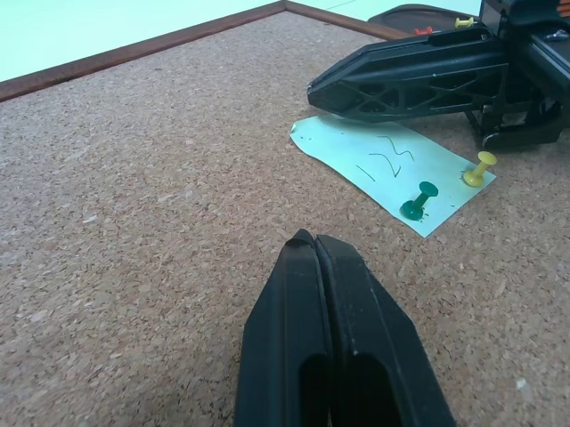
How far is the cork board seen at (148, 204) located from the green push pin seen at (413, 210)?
Around 9.4 cm.
